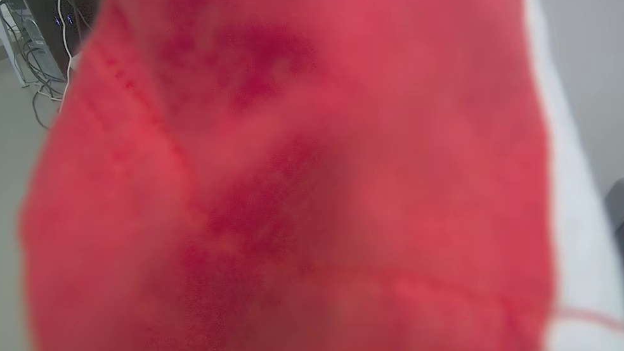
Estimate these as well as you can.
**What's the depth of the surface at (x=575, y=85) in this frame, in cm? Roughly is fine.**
45 cm

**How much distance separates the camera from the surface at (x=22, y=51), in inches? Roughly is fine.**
59 in

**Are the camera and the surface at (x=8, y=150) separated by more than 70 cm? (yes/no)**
yes

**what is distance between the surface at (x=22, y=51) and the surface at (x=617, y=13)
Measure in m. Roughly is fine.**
2.22 m

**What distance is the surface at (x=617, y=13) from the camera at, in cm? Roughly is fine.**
39 cm

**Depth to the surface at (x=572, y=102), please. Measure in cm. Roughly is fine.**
47 cm

